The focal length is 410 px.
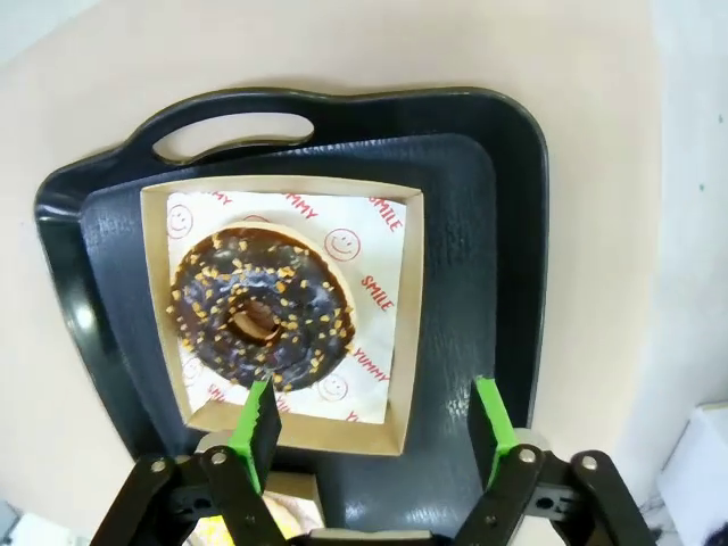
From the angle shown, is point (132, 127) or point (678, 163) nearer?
point (132, 127)

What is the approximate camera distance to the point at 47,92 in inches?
7.51

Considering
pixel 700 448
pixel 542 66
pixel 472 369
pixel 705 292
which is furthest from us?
pixel 700 448

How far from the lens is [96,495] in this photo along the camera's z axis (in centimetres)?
36.7

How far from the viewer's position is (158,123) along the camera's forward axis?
0.527ft

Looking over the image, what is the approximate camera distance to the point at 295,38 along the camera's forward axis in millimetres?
174

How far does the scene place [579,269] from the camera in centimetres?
20.6

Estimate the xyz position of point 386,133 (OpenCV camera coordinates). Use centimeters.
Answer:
(1.0, -7.0, 18.4)

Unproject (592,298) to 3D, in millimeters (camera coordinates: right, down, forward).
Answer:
(130, 8, 212)

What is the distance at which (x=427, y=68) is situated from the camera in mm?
175

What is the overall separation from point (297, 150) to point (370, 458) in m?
0.205

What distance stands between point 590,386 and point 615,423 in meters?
0.048

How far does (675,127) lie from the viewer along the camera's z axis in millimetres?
880

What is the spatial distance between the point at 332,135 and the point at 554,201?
115mm

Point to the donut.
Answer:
(262, 309)

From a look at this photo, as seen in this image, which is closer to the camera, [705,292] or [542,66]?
[542,66]

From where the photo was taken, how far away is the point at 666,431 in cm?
131.7

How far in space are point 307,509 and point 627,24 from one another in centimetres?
35.5
